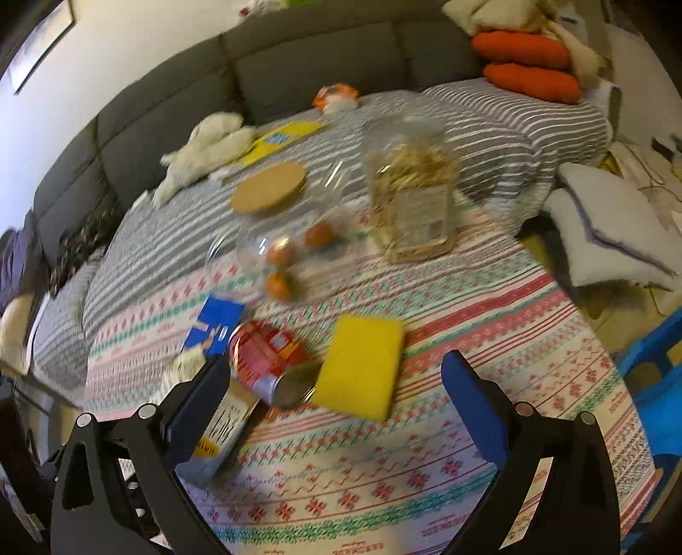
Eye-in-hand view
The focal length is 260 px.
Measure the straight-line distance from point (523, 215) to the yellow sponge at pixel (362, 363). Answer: 55.9 centimeters
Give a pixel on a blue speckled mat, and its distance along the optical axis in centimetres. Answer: I can't spot any blue speckled mat.
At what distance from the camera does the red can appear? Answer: 22.4 centimeters
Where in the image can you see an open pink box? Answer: There isn't an open pink box in this view.
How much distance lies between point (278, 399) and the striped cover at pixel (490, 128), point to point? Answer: 58.2 centimeters
